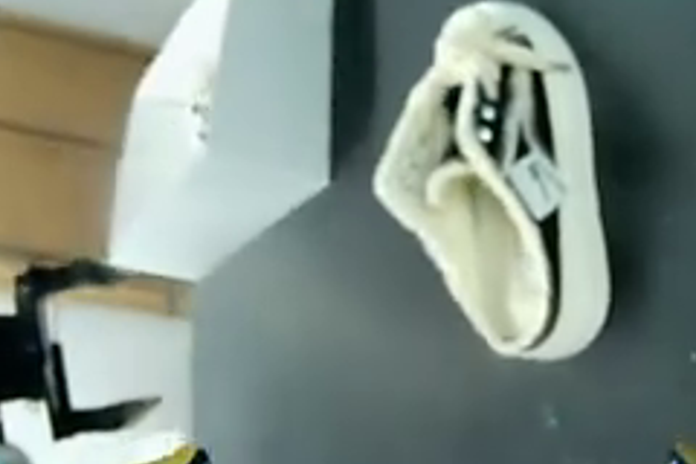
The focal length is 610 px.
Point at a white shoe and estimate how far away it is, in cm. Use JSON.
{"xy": [488, 158], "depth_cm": 33.0}
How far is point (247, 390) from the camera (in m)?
0.686
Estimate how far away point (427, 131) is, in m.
0.387
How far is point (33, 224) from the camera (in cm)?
131.3
